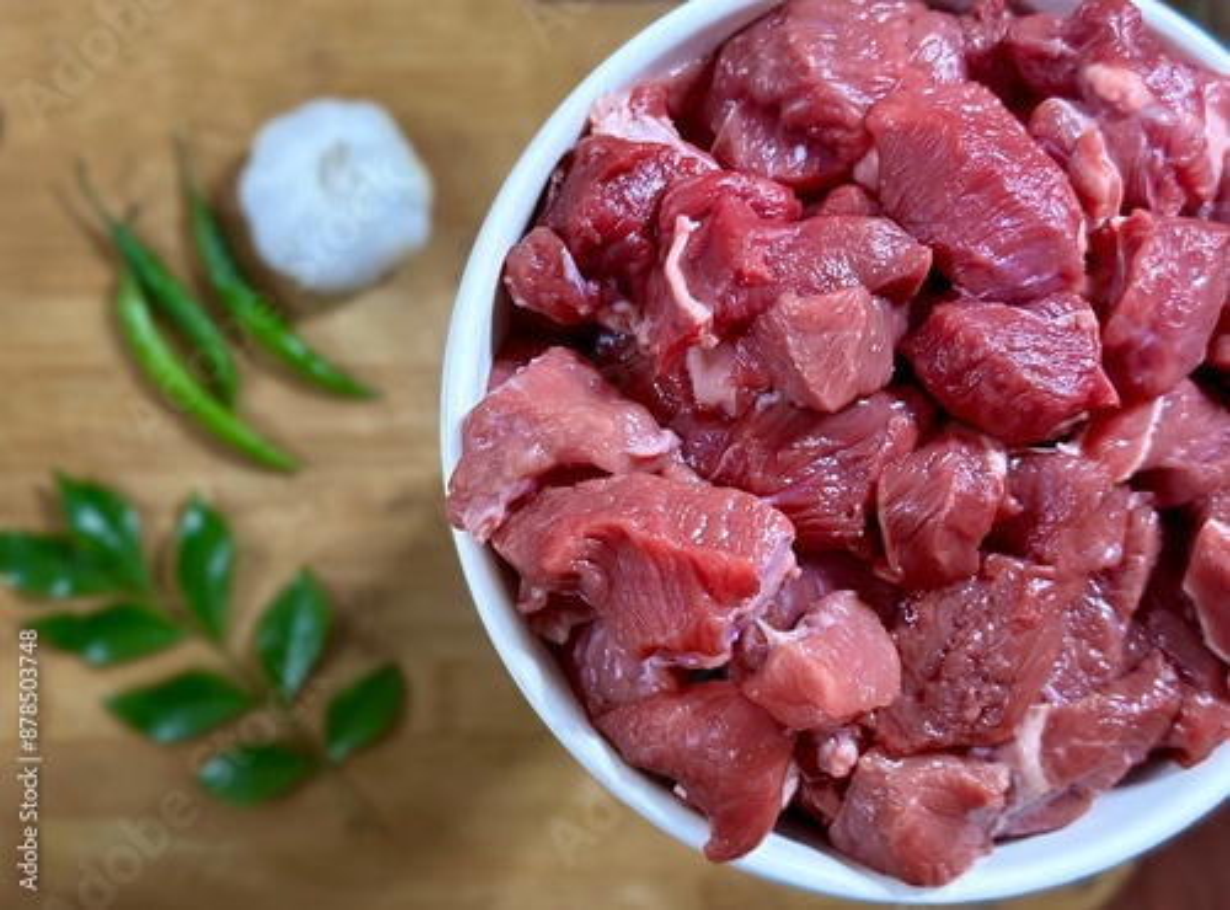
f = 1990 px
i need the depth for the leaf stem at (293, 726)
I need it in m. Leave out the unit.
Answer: 0.520
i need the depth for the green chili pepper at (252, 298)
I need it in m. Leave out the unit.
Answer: 0.518
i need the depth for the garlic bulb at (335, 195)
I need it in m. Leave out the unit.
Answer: 0.533
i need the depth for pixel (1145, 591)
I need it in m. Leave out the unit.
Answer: 0.402
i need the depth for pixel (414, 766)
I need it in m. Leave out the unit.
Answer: 0.519
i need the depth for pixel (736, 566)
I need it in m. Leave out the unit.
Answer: 0.375
